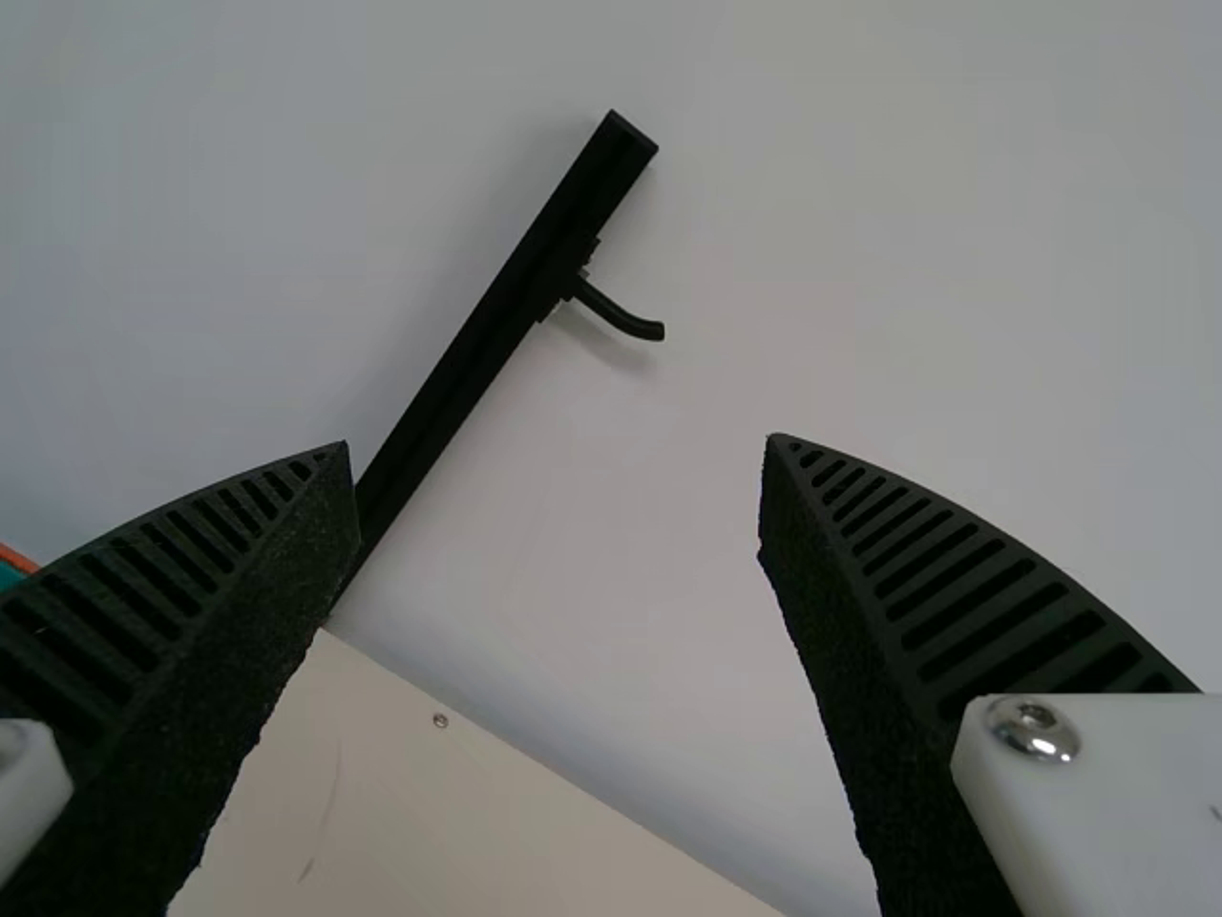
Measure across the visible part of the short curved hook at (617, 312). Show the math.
Actual size ≈ 7.5 cm
Edges: (572, 284), (661, 339)
Apparent size = √((661 - 572)² + (339 - 284)²) = 105 px
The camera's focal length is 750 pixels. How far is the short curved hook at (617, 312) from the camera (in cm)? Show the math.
Distance = focal length × actual size / apparent size = 750 × 7.5 / 105 = 53.6 cm
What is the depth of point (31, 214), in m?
0.56
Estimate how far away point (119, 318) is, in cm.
58.8
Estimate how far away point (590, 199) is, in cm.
49.2
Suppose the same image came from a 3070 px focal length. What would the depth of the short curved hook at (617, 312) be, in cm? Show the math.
Distance = focal length × actual size / apparent size = 3070 × 7.5 / 105 = 219.3 cm
